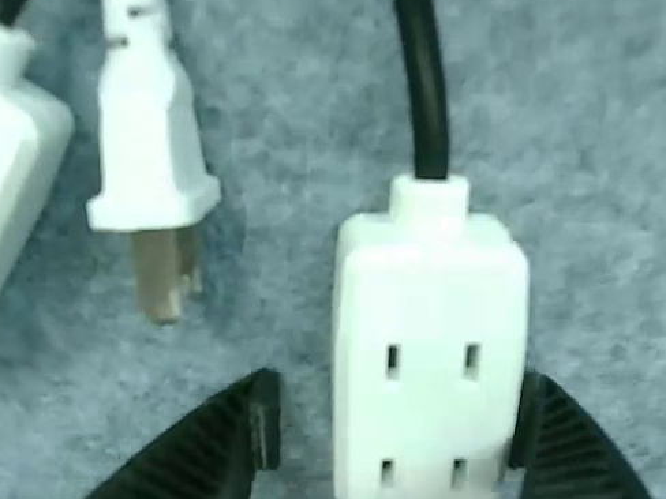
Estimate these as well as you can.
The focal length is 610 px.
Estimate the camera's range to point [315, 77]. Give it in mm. 100 mm
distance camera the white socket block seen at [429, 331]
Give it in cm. 9.3 cm
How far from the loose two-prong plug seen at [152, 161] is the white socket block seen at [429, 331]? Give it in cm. 4.7 cm
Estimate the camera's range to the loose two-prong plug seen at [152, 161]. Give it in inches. 3.3 in
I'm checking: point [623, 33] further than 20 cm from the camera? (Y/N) N
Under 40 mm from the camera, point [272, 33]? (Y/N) N
